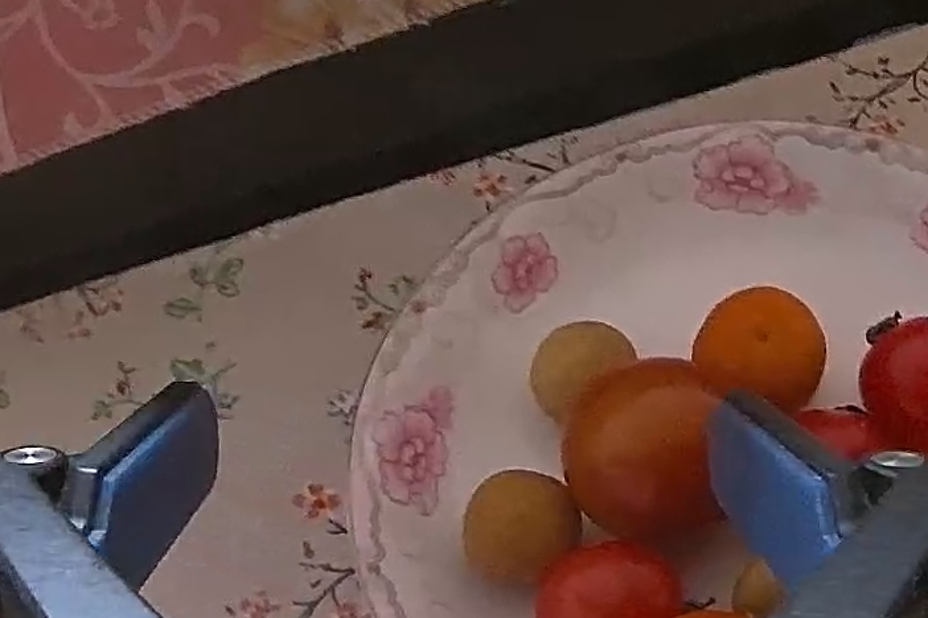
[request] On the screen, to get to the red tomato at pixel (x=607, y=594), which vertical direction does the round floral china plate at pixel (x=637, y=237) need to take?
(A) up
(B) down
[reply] B
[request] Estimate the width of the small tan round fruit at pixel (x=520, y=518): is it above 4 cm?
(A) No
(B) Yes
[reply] A
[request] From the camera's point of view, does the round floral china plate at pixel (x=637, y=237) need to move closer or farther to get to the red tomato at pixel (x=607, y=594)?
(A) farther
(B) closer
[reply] B
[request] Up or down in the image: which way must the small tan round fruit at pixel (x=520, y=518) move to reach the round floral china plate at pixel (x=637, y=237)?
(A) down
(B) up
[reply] B
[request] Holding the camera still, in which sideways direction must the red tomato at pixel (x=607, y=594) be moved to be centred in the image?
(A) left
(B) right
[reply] A
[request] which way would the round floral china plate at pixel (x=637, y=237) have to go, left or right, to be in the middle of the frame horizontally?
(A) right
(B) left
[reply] B
